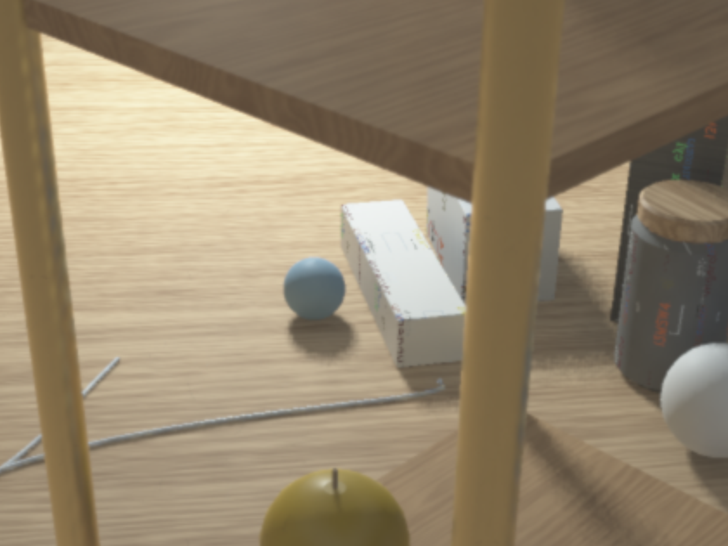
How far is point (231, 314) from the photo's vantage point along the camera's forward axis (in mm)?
878

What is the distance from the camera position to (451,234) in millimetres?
907

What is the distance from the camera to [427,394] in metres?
0.788

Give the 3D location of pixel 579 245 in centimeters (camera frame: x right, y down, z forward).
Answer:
(16.9, -2.2, 98.2)

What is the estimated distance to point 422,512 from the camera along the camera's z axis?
26.35 inches

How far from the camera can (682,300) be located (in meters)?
0.756

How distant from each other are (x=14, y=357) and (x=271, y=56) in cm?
50.2

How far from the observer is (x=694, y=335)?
0.767m

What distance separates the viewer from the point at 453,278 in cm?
91.1

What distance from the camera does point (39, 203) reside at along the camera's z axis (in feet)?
1.516

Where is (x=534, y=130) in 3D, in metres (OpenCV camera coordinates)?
(0.039, -0.032, 0.287)

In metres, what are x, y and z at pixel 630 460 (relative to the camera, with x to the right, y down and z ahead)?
(0.156, 0.110, 0.731)

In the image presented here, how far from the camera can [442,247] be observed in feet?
3.080
